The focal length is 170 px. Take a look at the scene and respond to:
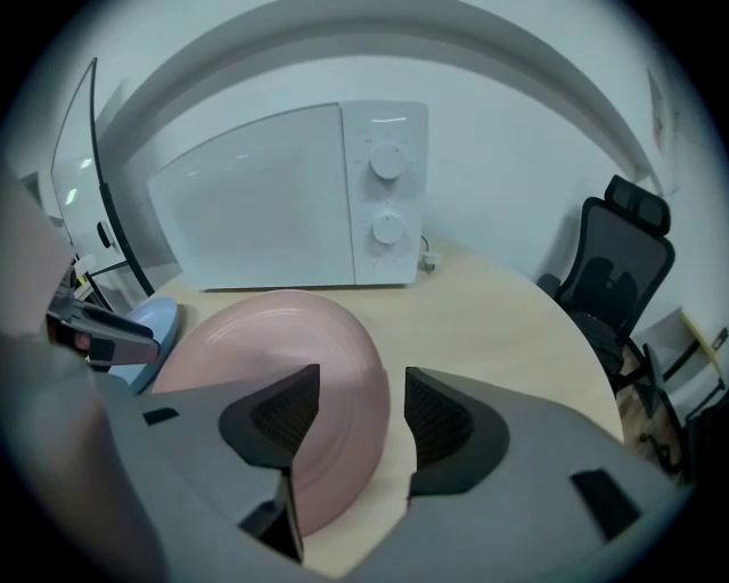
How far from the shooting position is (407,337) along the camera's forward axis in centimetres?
20.7

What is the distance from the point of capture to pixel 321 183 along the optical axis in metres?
0.182

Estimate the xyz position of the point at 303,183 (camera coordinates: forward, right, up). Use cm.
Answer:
(18.1, -7.0, 12.2)

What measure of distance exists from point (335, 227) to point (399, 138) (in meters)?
0.129

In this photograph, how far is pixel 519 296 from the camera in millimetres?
251

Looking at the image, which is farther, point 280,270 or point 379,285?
point 379,285

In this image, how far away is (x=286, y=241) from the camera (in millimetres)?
227

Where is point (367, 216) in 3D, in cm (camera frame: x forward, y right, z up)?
(20.5, 0.6, 8.6)

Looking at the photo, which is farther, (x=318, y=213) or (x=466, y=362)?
(x=318, y=213)

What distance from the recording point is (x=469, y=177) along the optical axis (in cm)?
48.6

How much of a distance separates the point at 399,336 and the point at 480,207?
24.91 inches

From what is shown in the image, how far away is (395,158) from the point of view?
0.156 metres

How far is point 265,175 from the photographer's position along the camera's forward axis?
0.566 feet

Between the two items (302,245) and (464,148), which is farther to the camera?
(464,148)

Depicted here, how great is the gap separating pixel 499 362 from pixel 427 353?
91 mm

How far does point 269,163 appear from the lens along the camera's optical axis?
0.537 feet

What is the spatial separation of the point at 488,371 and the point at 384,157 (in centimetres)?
26.2

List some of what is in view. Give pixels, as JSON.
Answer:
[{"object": "black office chair", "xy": [615, 262]}]
